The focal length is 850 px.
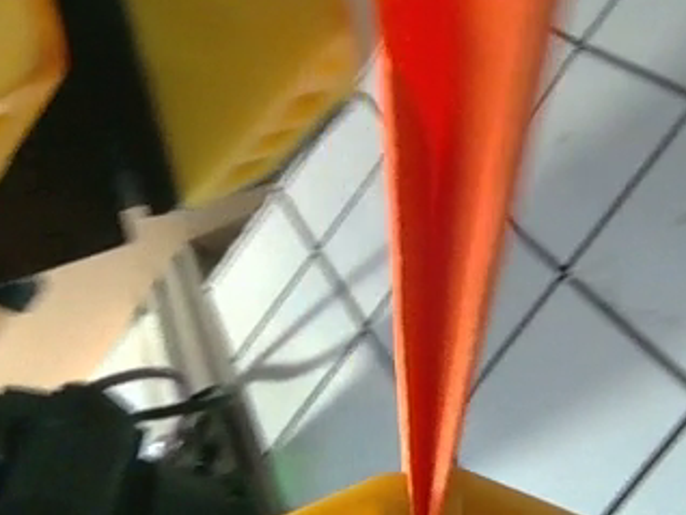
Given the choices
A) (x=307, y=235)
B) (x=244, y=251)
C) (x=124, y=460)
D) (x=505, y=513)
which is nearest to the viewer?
(x=505, y=513)

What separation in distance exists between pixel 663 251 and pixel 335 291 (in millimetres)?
234

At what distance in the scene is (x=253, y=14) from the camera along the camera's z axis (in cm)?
14.3

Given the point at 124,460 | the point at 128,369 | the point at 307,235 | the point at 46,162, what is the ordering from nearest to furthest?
the point at 46,162 < the point at 124,460 < the point at 307,235 < the point at 128,369

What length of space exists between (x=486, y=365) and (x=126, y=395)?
39.7 cm

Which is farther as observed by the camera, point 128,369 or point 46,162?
point 128,369

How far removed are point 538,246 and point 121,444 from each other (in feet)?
0.749

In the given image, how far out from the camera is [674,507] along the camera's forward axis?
300 mm

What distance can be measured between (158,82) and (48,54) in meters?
0.067

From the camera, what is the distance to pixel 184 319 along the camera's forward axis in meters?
0.687

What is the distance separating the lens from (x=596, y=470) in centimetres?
33.3

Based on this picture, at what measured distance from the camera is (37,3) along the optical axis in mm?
96

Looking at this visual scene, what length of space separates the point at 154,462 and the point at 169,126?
336mm

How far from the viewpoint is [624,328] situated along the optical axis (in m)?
0.350

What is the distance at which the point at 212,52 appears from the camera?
152mm

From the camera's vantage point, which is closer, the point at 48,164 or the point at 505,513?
the point at 505,513

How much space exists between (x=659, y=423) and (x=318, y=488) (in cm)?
20.7

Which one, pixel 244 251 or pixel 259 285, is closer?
pixel 259 285

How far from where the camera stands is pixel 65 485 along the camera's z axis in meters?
0.414

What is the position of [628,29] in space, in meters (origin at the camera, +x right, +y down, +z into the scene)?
(0.149, -0.119, 0.428)

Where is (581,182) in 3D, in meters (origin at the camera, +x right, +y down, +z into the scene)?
(0.117, -0.037, 0.408)

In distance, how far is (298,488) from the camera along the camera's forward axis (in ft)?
1.570

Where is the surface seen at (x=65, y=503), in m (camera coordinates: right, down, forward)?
(-0.128, 0.113, 0.410)
